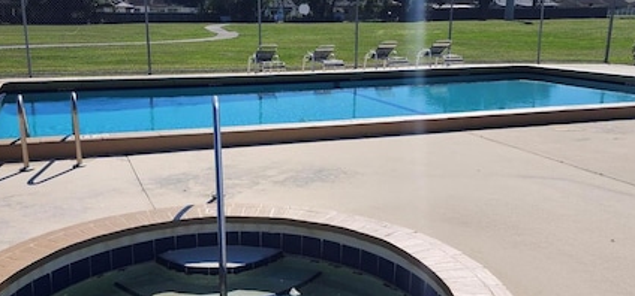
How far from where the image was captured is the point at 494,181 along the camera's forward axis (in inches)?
224

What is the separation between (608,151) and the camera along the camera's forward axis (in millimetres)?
7011

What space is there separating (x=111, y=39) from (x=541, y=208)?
26107mm

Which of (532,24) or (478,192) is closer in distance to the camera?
(478,192)

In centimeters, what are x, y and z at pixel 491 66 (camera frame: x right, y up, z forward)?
(443, 208, 1607)

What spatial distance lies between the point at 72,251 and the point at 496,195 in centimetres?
342

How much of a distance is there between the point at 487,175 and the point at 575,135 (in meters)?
2.65

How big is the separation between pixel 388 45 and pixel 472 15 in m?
42.0

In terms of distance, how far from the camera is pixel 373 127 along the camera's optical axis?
7.64m

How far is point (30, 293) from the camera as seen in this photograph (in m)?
3.42

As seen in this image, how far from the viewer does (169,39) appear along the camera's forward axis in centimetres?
2930

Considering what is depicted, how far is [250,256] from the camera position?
4.10 metres

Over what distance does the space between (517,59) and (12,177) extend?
58.8 ft

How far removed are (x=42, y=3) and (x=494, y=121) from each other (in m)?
30.3

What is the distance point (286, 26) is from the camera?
131 feet

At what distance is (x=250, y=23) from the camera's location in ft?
136

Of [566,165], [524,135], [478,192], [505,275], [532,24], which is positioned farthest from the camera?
[532,24]

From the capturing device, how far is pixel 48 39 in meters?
27.6

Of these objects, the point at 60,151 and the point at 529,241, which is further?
the point at 60,151

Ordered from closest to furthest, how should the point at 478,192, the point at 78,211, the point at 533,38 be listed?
the point at 78,211, the point at 478,192, the point at 533,38

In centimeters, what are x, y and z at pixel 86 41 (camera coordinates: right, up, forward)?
(-1024, 475, 2643)

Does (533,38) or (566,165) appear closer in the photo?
(566,165)

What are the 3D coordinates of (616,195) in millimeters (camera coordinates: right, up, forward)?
(2496, -399, 5342)
